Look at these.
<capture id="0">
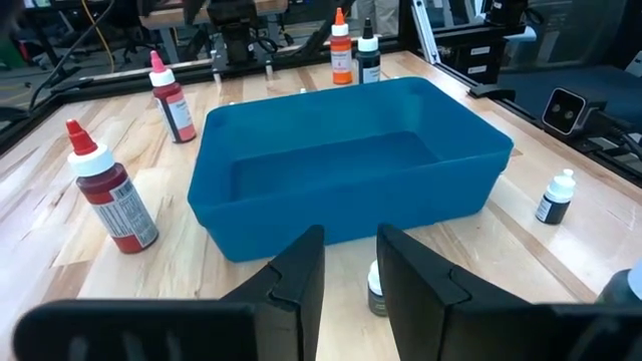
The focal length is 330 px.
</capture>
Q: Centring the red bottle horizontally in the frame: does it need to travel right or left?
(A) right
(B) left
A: A
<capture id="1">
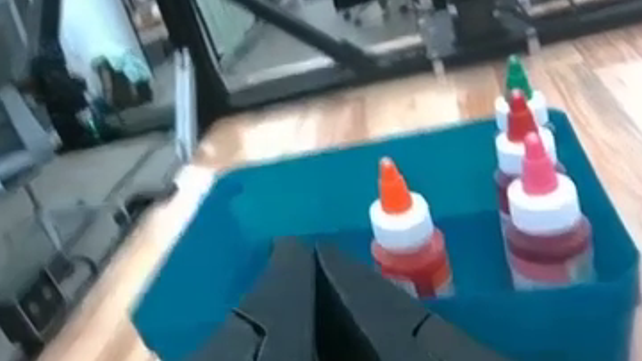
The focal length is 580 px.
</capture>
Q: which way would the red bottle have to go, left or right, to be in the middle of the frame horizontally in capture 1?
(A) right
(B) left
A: B
